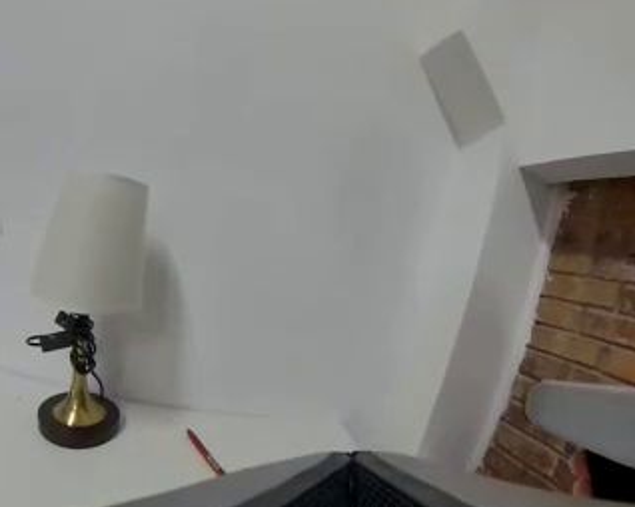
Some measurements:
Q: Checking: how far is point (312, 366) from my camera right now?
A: Roughly 23.8 in.
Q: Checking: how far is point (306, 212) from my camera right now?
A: Roughly 23.5 in.
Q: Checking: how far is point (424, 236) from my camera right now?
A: Roughly 26.8 in.
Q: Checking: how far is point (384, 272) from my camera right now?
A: Roughly 25.7 in.
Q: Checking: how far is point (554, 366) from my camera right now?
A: Roughly 19.0 in.
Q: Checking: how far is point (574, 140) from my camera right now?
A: Roughly 17.6 in.
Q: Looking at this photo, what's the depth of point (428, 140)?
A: 26.8 in.
